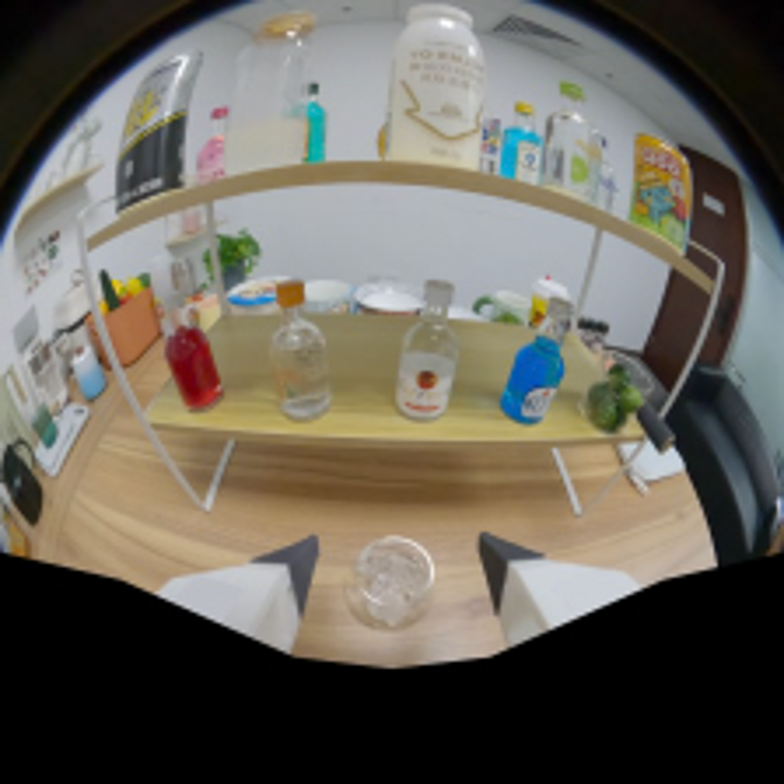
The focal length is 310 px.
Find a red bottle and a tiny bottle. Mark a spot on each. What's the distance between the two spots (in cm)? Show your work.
Red bottle: at (190, 355), depth ≈ 18.8 cm
Tiny bottle: at (428, 358), depth ≈ 19.0 cm
Difference across the image ≈ 17.1 cm
Depth difference = 19.0 − 18.8 = 0.2 cm
Straight-line distance = √(difference across the image² + depth difference²) = √(17.1² + 0.2²) = 17.1 cm
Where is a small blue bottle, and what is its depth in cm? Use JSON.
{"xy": [537, 372], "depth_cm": 20.0}
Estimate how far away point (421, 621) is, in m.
0.237
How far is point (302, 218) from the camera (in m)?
1.671
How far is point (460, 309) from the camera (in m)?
0.672
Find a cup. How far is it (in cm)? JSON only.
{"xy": [502, 306], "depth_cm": 61.0}
